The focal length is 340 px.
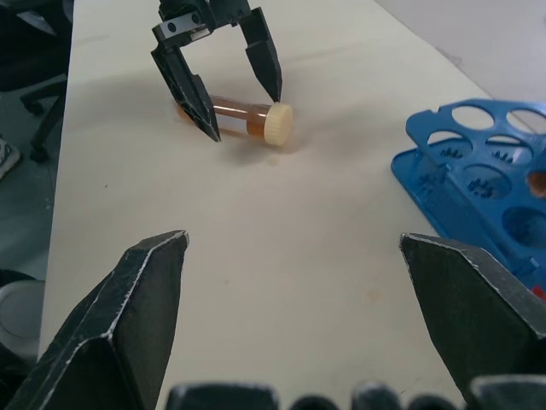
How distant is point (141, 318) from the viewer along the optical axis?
0.215ft

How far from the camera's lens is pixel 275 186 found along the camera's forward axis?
26.2 cm

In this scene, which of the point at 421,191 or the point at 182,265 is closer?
the point at 182,265

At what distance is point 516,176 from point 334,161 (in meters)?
0.12

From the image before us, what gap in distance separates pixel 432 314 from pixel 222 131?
25.0 cm

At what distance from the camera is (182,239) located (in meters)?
0.10

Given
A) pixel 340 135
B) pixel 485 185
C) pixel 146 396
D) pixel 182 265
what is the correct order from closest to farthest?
pixel 146 396 → pixel 182 265 → pixel 485 185 → pixel 340 135

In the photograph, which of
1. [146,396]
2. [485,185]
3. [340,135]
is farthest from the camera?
[340,135]

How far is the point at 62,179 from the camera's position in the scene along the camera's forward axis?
0.28 m

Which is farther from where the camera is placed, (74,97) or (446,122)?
(74,97)

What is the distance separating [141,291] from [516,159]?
238 millimetres

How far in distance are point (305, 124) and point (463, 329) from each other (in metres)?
0.25

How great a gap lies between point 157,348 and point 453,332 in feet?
0.22

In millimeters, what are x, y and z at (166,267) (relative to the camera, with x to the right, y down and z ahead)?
(-25, 15, 82)

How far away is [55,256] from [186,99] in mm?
145

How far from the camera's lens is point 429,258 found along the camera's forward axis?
0.09m

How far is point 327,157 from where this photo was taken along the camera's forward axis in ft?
0.91

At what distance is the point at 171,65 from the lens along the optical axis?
23.5 cm

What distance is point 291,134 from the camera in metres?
0.30

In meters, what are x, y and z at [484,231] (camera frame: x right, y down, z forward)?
(0.120, 0.015, 0.186)

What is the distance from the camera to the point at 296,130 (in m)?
0.30

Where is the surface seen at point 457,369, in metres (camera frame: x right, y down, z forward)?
(0.043, 0.037, 0.075)

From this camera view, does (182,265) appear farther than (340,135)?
No
